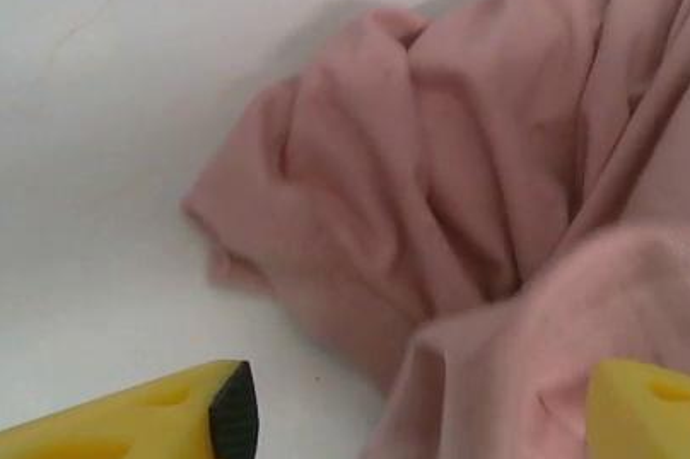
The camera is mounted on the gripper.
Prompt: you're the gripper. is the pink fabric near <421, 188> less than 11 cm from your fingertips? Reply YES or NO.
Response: NO.

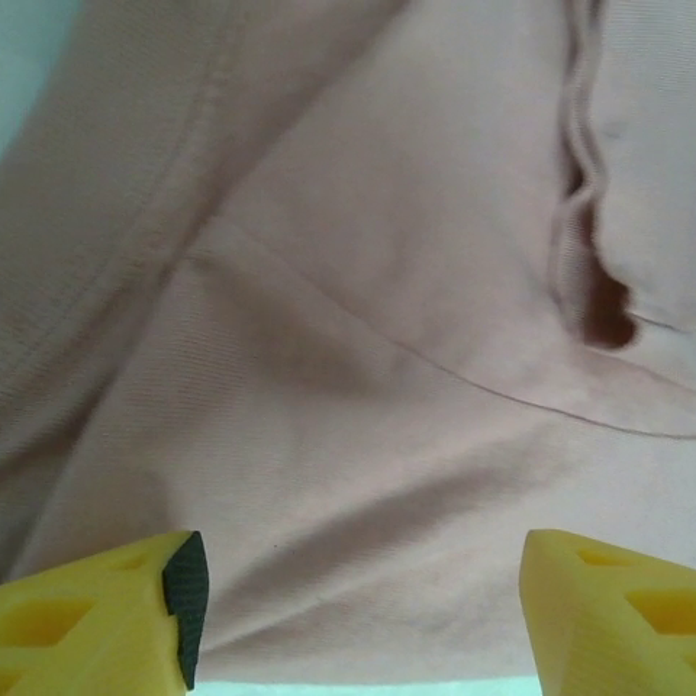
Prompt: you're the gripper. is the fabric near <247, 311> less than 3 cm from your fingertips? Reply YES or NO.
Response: NO.

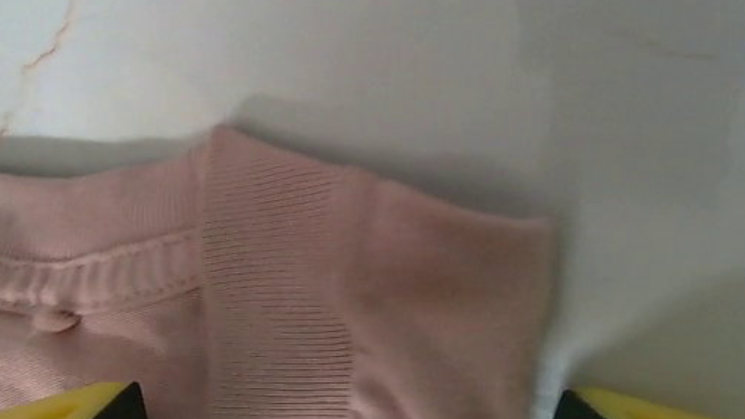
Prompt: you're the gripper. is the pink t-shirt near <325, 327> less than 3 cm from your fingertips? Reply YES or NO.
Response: YES.

